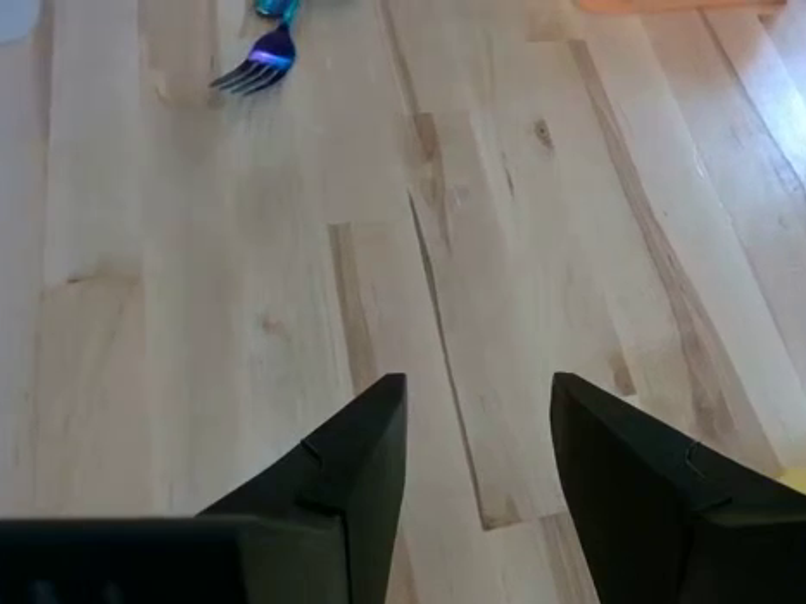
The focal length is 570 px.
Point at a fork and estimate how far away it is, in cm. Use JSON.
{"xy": [259, 71], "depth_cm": 31.2}
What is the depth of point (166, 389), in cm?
24.4
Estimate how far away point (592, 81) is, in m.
0.34
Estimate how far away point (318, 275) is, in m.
0.27
